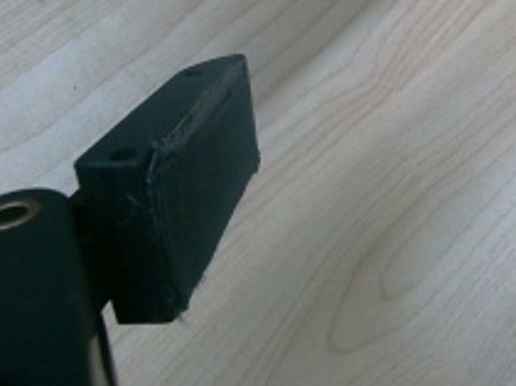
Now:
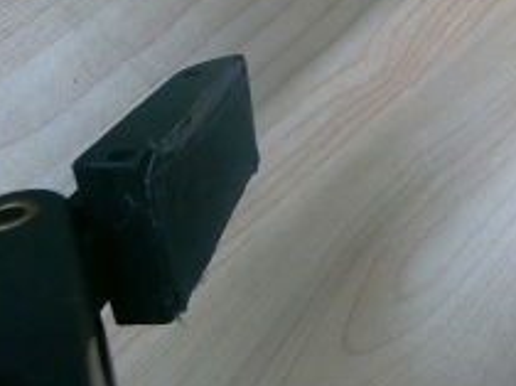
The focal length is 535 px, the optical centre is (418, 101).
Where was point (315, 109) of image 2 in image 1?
[304, 113]
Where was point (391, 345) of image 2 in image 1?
[376, 344]
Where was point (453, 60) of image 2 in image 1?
[439, 65]
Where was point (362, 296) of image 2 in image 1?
[347, 295]
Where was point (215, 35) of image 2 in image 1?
[208, 43]
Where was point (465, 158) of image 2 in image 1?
[450, 161]
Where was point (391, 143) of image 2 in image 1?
[378, 147]
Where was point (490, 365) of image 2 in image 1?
[474, 365]
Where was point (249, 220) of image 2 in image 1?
[238, 220]
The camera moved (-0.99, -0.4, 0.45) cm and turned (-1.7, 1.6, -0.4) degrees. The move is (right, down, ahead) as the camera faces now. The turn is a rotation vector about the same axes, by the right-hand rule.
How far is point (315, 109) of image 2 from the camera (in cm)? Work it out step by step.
Match in image 1: (304, 113)
Lens distortion: small
Corrected for the turn = (304, 113) rotated by (1.7, -1.6, 0.4) degrees = (288, 96)
Shift in x = 288 - 315 = -27 px
Pixels from centre = 288 - 418 = -130 px
Depth = (focal length × move right - pixels from centre × move ahead) / shift = (535 × (-0.99) - (-130) × 0.45) / (-27) = (-529.65 - (-58.5)) / (-27) = -471.15 / (-27) = 17.4 cm
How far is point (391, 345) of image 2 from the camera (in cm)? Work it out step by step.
Match in image 1: (376, 344)
Lens distortion: small
Corrected for the turn = (376, 344) rotated by (1.7, -1.6, 0.4) degrees = (360, 325)
Shift in x = 360 - 391 = -31 px
Pixels from centre = 360 - 418 = -58 px
Depth = (focal length × move right - pixels from centre × move ahead) / shift = (535 × (-0.99) - (-58) × 0.45) / (-31) = (-529.65 - (-26.1)) / (-31) = -503.55 / (-31) = 16.2 cm
